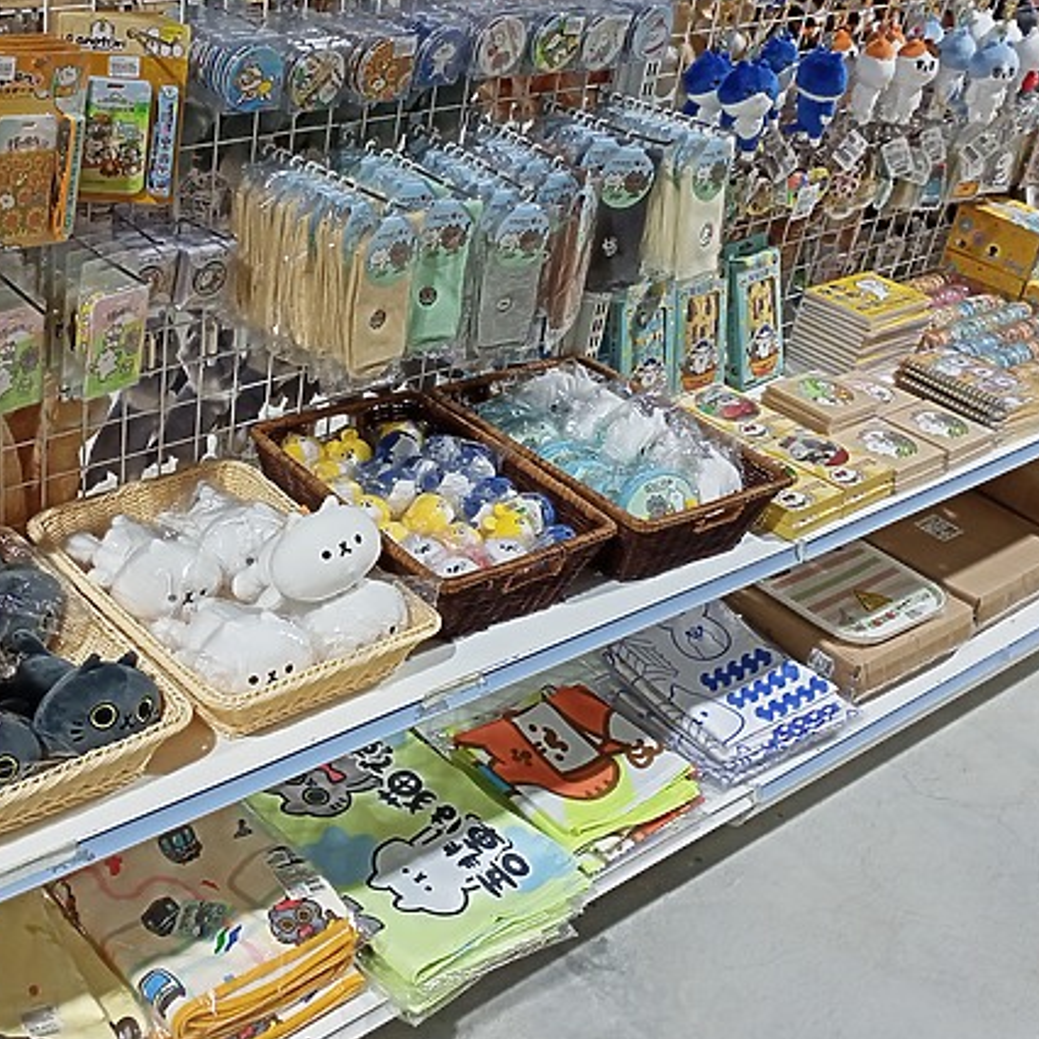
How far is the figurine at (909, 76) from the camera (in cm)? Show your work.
Edge pixels: (923, 39), (891, 124)
Physical size ≈ 11.5 cm
Apparent size = sqrt((923 - 891)^2 + (124 - 39)^2) = 91 px
Focal length ≈ 1540 px
Depth = focal length * physical size / apparent size = 1540 * 11.5 / 91 = 194.6 cm
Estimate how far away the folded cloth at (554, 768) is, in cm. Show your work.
Edge pixels: (445, 730), (699, 795)
Physical size ≈ 34.2 cm
Apparent size = sqrt((699 - 445)^2 + (795 - 730)^2) = 262 px
Depth = focal length * physical size / apparent size = 1540 * 34.2 / 262 = 201.0 cm
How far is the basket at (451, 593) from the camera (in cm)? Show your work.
Edge pixels: (333, 401), (554, 603)
Physical size ≈ 34.7 cm
Apparent size = sqrt((554 - 333)^2 + (603 - 401)^2) = 299 px
Depth = focal length * physical size / apparent size = 1540 * 34.7 / 299 = 178.7 cm
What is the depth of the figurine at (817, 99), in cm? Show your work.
Edge pixels: (830, 48), (807, 138)
Physical size ≈ 11.9 cm
Apparent size = sqrt((830 - 807)^2 + (138 - 48)^2) = 93 px
Depth = focal length * physical size / apparent size = 1540 * 11.9 / 93 = 197.1 cm
